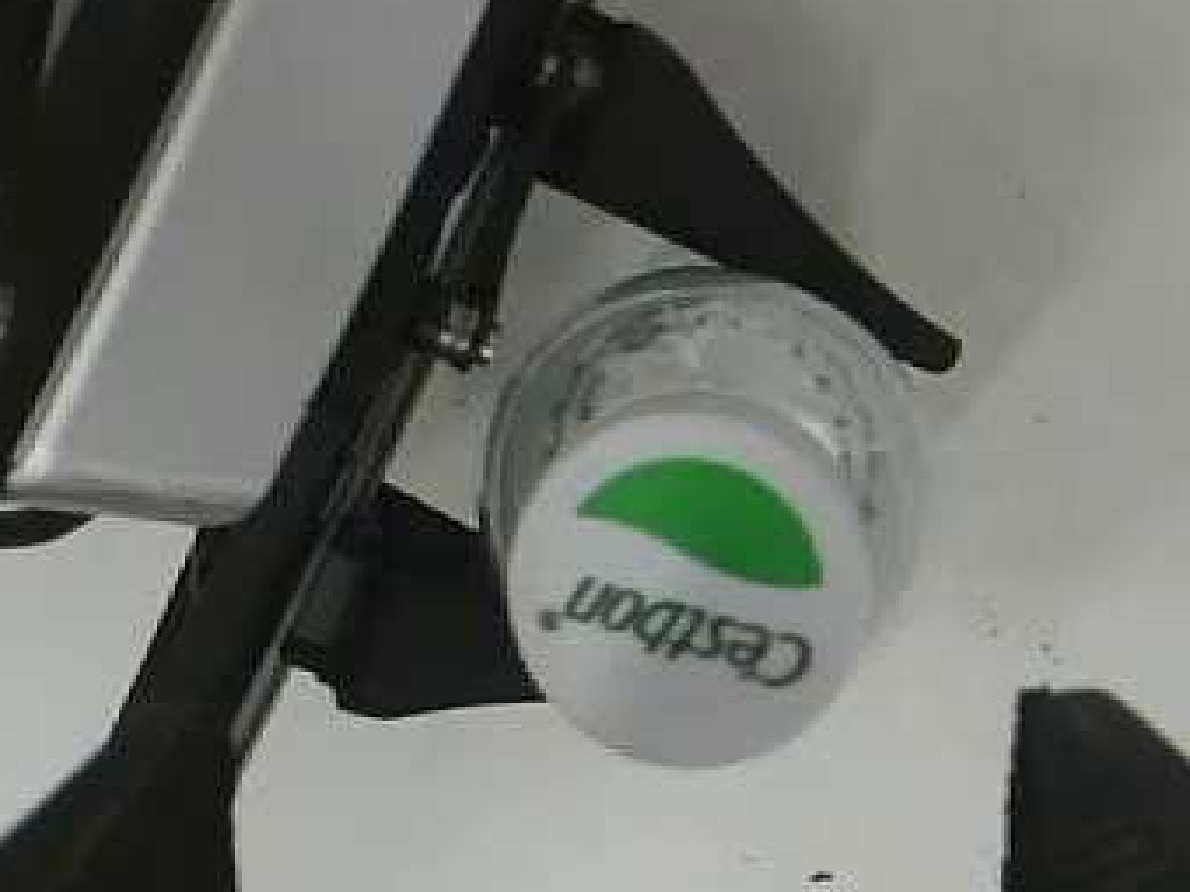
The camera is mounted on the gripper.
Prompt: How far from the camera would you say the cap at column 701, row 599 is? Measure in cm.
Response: Somewhere near 14.7 centimetres.

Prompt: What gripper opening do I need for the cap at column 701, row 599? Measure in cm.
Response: Close to 3.2 centimetres.

